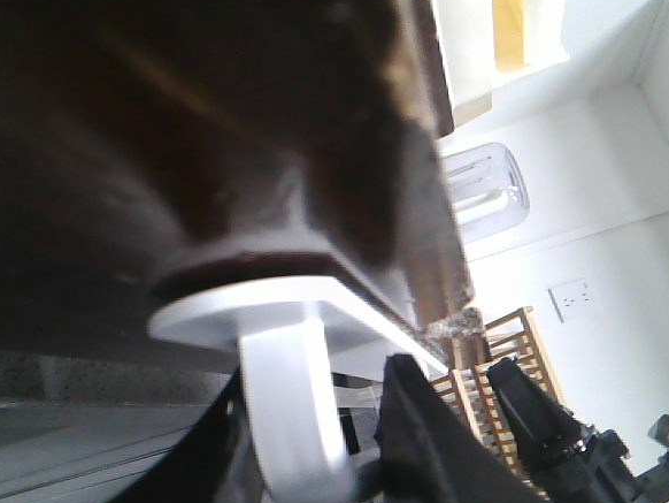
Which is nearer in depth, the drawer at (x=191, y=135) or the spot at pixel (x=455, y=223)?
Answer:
the drawer at (x=191, y=135)
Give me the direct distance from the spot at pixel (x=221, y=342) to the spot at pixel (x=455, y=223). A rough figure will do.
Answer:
0.04 meters
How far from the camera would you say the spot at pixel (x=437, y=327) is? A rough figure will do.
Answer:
0.16 meters
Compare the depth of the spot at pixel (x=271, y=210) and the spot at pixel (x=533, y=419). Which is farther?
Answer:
the spot at pixel (x=533, y=419)
